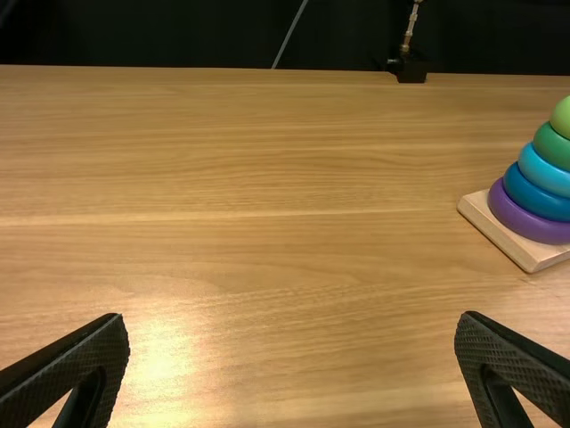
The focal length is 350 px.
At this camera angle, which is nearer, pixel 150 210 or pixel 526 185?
pixel 526 185

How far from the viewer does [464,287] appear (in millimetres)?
265

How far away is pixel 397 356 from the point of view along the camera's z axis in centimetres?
22.1

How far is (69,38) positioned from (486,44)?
757 millimetres

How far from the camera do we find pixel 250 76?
552 millimetres

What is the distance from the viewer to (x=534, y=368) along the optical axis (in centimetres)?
6.1

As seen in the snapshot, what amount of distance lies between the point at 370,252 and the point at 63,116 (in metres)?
0.40

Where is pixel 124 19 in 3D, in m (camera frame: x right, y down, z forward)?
(-0.268, -0.316, 0.563)

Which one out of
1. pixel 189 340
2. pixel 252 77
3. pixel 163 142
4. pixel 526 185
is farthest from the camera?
pixel 252 77

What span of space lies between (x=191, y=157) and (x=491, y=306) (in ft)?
1.01

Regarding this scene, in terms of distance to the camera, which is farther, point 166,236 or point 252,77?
point 252,77

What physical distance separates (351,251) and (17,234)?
0.27 metres

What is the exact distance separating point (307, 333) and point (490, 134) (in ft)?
1.26

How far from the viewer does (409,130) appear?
44.6 cm

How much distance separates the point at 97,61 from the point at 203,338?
0.57 meters

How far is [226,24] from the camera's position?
1.910ft

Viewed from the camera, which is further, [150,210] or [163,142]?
[163,142]

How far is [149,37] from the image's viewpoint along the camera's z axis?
581 millimetres

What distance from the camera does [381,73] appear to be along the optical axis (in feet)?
1.95

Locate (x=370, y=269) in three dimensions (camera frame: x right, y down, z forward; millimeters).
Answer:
(64, 45, 273)

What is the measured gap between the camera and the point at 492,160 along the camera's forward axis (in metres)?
0.41

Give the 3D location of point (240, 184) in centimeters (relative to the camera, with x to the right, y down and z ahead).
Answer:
(-4.6, -2.8, 34.5)

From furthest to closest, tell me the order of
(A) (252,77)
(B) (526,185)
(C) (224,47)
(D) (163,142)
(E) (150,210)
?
1. (C) (224,47)
2. (A) (252,77)
3. (D) (163,142)
4. (E) (150,210)
5. (B) (526,185)
